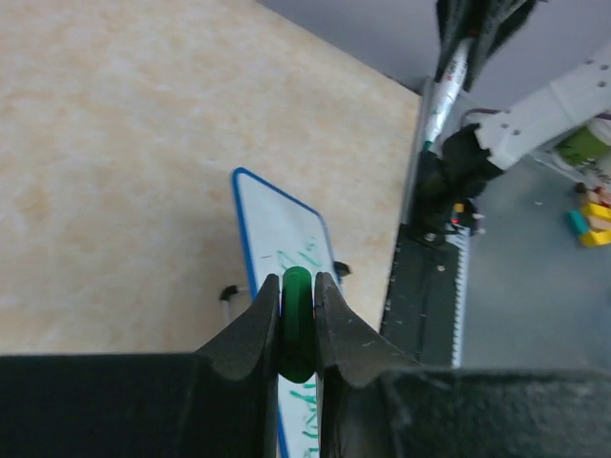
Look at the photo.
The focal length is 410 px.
closest between the point at (351, 74) and the whiteboard	whiteboard
far object the green cap vs the point at (433, 173)	point at (433, 173)
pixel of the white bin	no white bin in view
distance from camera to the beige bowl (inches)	beige bowl not visible
